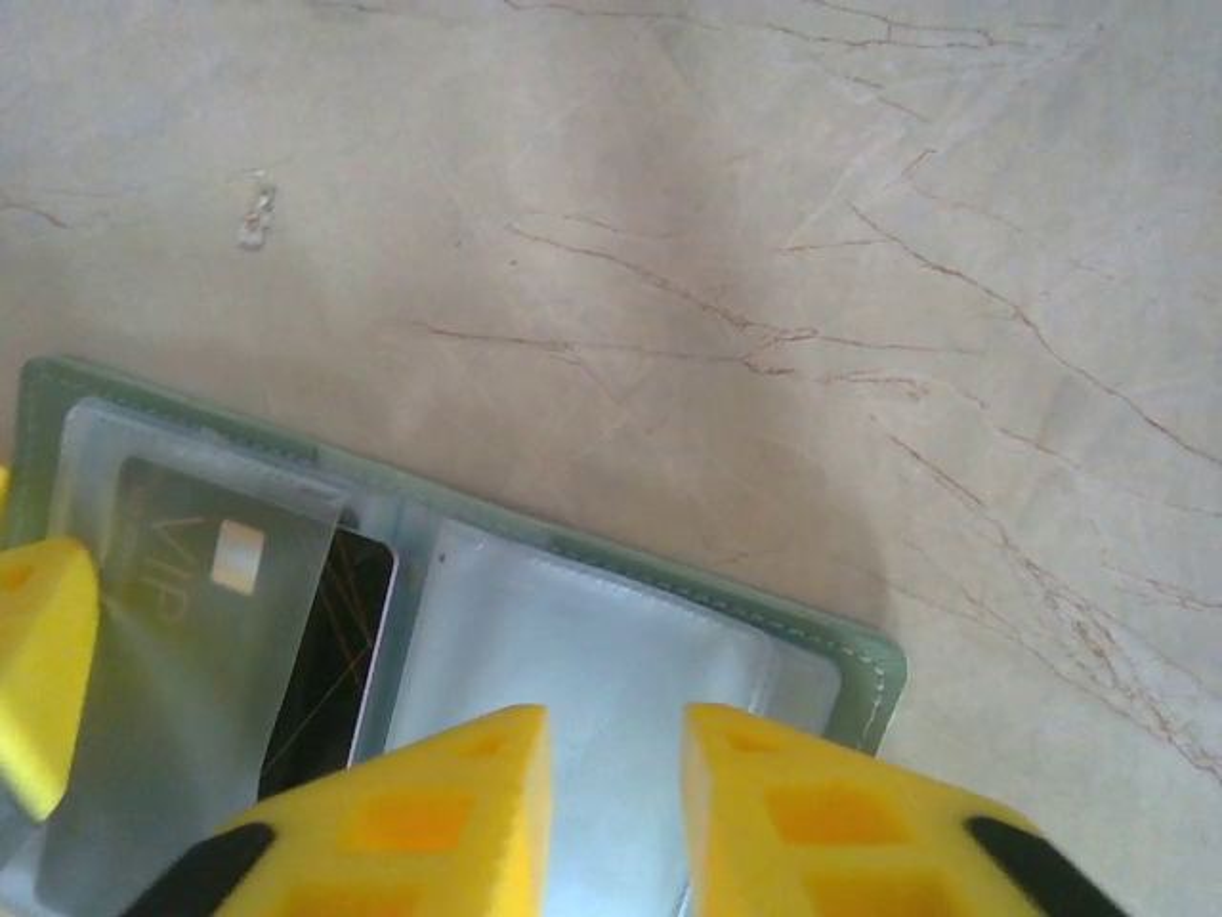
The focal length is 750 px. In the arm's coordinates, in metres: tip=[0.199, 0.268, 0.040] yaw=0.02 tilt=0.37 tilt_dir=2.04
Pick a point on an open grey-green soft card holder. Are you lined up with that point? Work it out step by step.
Open grey-green soft card holder: at (869, 673)
Where the gripper would land: (637, 673)
Offset right in the picture ≈ 0.035 m
Offset up in the picture ≈ -0.002 m
Picture right, in the arm's axes = (cos(yaw), sin(yaw)) = (cos(0.02), sin(0.02)) = (1.000, 0.020)
Picture up, in the arm's axes = (-sin(yaw), cos(yaw)) = (-0.020, 1.000)
Move = offset right · picture right + offset up · picture up = 0.035 · (1.000, 0.020) + (-0.002) · (-0.020, 1.000) = (0.035, -0.001) m
New position = tip + move = (0.199, 0.268) + (0.035, -0.001) = (0.234, 0.267) m
Distance to move = √(0.035² + (-0.001)²) = 0.035 m
Lined up (within 0.02 m)? 0.035 ≥ 0.02, so no
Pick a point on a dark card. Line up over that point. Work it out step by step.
Dark card: at (327, 652)
Where the gripper would land: (637, 673)
Offset right in the picture ≈ -0.051 m
Offset up in the picture ≈ 0.001 m
Picture right, in the arm's axes = (cos(yaw), sin(yaw)) = (cos(0.02), sin(0.02)) = (1.000, 0.020)
Picture up, in the arm's axes = (-sin(yaw), cos(yaw)) = (-0.020, 1.000)
Move = offset right · picture right + offset up · picture up = -0.051 · (1.000, 0.020) + 0.001 · (-0.020, 1.000) = (-0.051, 0.000) m
New position = tip + move = (0.199, 0.268) + (-0.051, 0.000) = (0.148, 0.268) m
Distance to move = √((-0.051)² + 0.000²) = 0.051 m
Lined up before the move (within 0.02 m)? 0.051 ≥ 0.02, so no
